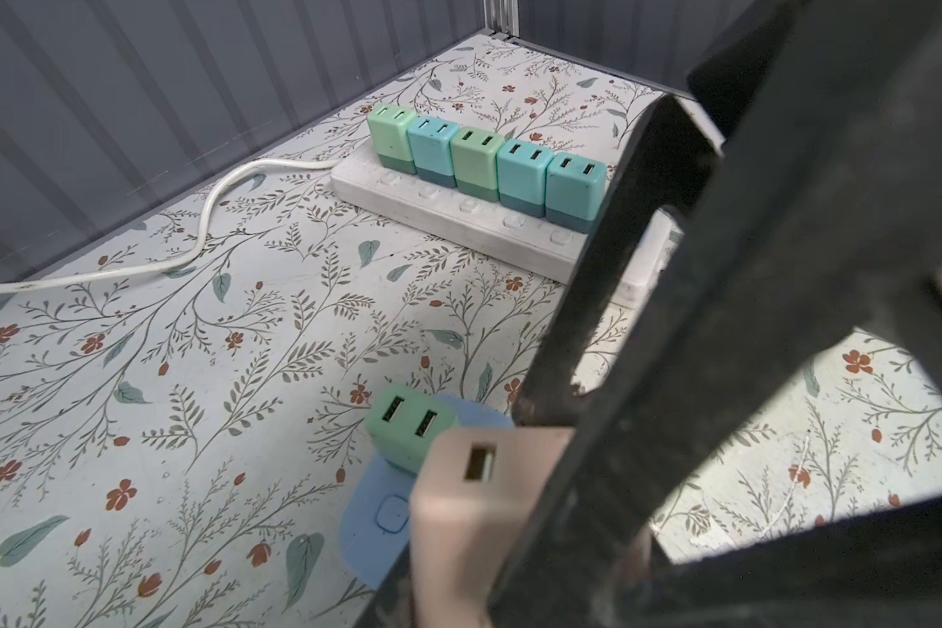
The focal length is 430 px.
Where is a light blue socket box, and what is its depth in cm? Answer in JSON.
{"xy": [522, 157], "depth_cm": 32.4}
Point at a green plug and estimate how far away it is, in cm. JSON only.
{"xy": [406, 420], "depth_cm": 20.2}
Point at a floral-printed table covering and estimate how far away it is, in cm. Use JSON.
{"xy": [140, 448], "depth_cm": 27.6}
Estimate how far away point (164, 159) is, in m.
0.44
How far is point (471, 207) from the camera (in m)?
0.36
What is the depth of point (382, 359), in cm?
31.1
